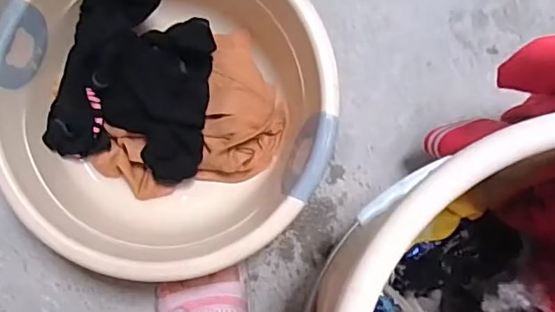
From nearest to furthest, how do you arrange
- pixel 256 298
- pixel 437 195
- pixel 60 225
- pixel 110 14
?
1. pixel 437 195
2. pixel 60 225
3. pixel 110 14
4. pixel 256 298

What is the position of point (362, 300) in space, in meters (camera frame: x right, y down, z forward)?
(0.046, 0.079, 0.307)

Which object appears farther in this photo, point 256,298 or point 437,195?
point 256,298

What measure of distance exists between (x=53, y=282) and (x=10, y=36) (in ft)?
0.850

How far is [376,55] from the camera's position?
0.625 meters

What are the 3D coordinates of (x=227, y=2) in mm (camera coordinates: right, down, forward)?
(-53, -161, 576)

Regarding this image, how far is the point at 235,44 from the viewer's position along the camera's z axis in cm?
58.0

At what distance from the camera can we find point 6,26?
47.2 centimetres

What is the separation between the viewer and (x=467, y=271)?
1.617ft

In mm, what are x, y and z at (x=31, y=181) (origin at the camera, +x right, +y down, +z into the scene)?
(-228, 24, 487)

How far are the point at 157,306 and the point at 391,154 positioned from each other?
298 millimetres

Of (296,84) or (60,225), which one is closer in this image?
(60,225)

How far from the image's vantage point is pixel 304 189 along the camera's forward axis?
0.484 m

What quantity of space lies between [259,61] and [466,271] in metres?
0.284

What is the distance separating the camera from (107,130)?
552mm

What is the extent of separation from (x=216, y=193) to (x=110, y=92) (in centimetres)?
15.8

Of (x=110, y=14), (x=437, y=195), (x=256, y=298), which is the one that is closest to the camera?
(x=437, y=195)

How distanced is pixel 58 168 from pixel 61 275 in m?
0.117

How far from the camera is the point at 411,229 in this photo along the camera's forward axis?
0.313 metres

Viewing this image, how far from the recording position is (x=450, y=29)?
631 millimetres

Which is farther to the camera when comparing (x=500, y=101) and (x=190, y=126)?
(x=500, y=101)

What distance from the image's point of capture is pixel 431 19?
62.9 cm

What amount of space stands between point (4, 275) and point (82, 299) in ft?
0.293
